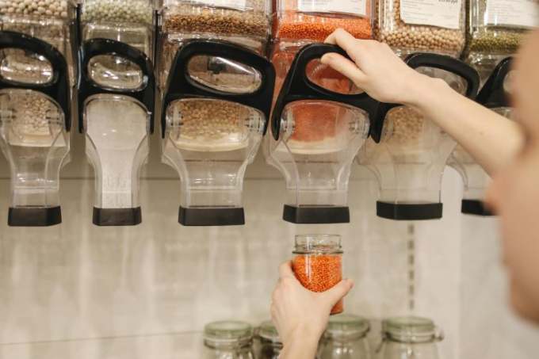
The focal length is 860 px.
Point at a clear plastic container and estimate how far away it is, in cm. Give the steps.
Pixel: (215, 126)
Endpoints: (206, 224), (222, 42)
Span in the image = sqrt((222 - 206)**2 + (224 - 42)**2) = 183 px
Physical span ~ 25.4 cm
Distance = focal length * physical span / span in the image = 860 * 25.4 / 183 = 119.4 cm
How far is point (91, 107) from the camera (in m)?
1.160
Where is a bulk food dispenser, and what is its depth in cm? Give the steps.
Pixel: (115, 124)
Endpoints: (113, 40), (120, 224)
Span in the image = sqrt((120 - 113)**2 + (224 - 40)**2) = 184 px
Physical span ~ 24.9 cm
Distance = focal length * physical span / span in the image = 860 * 24.9 / 184 = 116.4 cm
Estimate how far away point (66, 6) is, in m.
1.128
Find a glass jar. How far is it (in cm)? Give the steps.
Pixel: (319, 263)
Endpoints: (310, 234), (334, 314)
Span in the image = sqrt((334 - 310)**2 + (314 - 234)**2) = 84 px
Physical span ~ 12.4 cm
Distance = focal length * physical span / span in the image = 860 * 12.4 / 84 = 127.0 cm
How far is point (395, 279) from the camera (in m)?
1.622
